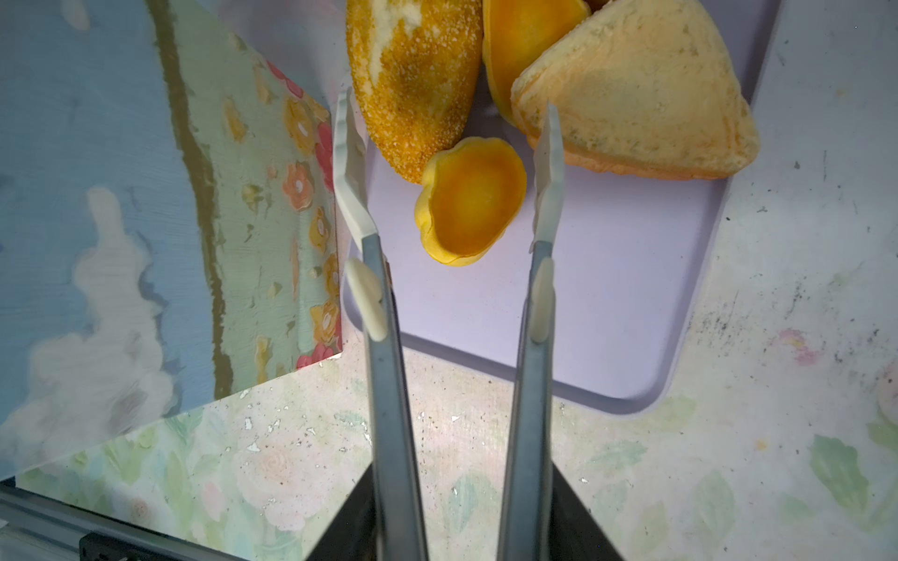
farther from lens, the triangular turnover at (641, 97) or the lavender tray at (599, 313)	lavender tray
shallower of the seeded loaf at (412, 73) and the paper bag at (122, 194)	paper bag
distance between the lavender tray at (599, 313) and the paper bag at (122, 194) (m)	0.279
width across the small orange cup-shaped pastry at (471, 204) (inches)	3.5
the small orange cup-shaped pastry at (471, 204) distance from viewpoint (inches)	8.3
